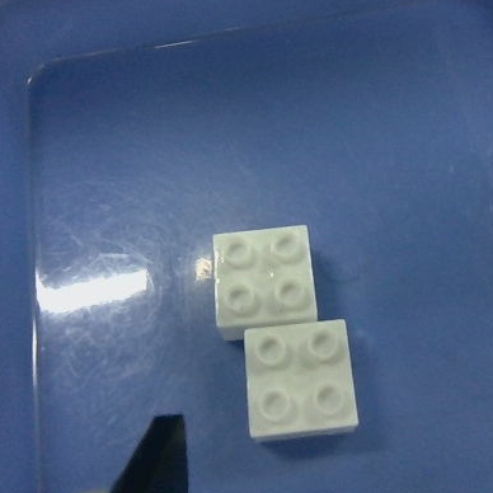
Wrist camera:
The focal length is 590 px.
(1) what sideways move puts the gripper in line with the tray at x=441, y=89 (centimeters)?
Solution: 3.9 right
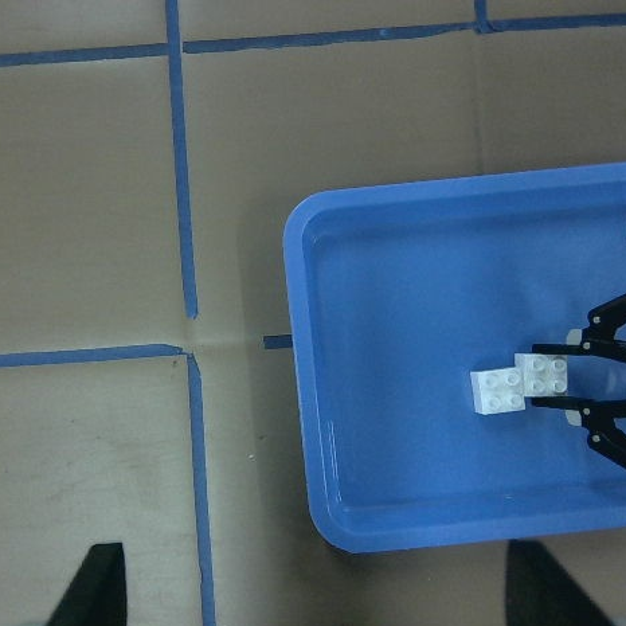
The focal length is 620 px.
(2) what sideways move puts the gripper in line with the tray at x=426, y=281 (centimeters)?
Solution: 11.0 right
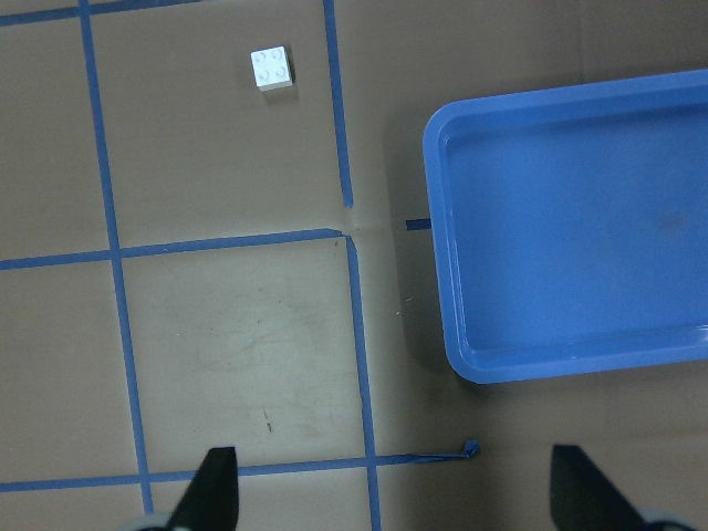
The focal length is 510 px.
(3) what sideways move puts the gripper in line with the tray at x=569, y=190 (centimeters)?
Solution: 19.6 right
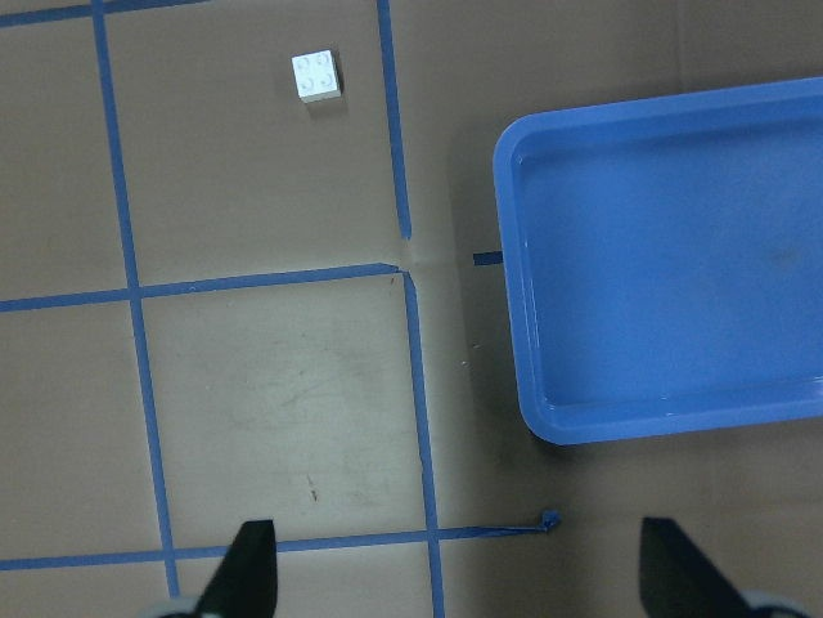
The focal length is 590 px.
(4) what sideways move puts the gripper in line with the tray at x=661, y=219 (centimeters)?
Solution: 19.4 right
